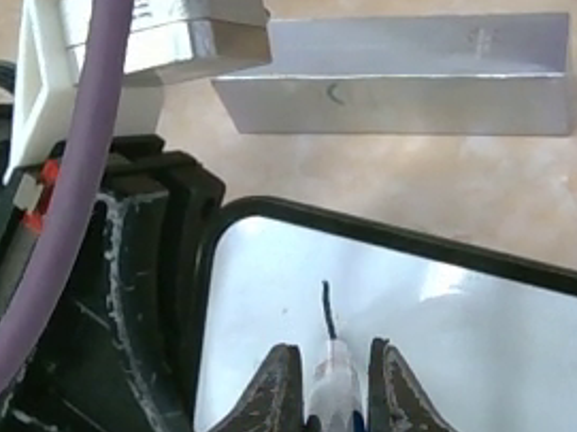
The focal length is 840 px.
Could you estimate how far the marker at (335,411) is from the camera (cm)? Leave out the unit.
12.4

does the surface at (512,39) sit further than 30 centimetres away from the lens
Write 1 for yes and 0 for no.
1

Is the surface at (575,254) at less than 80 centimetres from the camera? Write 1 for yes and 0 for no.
1

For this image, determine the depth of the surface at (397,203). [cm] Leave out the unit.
39.2

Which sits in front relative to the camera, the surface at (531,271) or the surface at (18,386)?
surface at (531,271)

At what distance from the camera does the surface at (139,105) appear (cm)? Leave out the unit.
24.9

